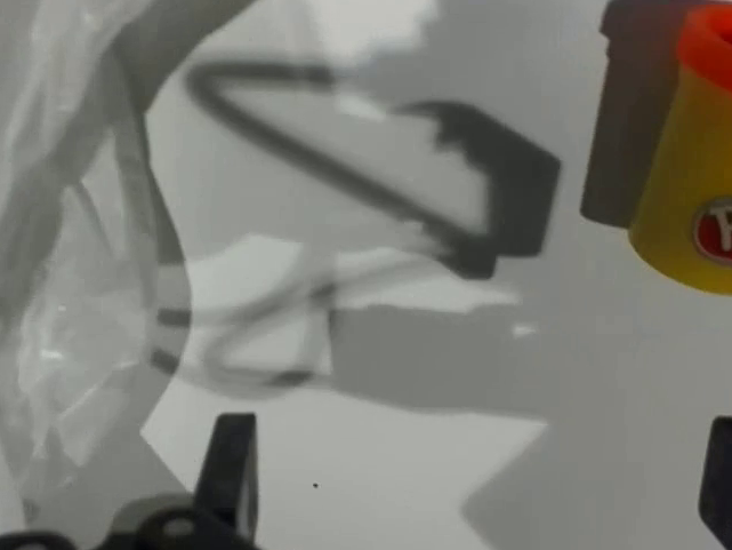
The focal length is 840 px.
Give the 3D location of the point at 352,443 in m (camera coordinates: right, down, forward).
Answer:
(-0.005, 0.056, 0.278)

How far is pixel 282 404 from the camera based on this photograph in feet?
0.89

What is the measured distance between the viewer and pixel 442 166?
233 millimetres

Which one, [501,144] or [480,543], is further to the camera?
[480,543]

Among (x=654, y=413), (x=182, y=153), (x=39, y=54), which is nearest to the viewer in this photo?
(x=39, y=54)

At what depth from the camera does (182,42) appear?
0.726ft

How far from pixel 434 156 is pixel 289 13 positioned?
2.10 inches

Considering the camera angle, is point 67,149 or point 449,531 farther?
point 449,531

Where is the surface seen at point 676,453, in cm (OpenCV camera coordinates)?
(10.0, 5.8, 27.3)

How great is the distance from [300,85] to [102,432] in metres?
0.12

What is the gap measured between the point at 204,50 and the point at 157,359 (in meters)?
0.10

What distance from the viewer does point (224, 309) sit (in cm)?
25.7

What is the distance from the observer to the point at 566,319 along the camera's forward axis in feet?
0.83

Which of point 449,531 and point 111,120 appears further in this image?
point 449,531

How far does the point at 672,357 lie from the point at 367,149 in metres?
0.11

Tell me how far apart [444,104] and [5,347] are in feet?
0.46

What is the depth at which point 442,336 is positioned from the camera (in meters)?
0.26

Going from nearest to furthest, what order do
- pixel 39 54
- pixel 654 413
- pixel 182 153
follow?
pixel 39 54, pixel 182 153, pixel 654 413

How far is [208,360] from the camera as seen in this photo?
265mm

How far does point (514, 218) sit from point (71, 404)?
142 millimetres

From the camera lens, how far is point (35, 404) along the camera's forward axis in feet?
0.80

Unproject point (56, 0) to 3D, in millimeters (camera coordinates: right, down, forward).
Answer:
(-76, -67, 207)

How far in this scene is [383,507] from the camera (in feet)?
0.95
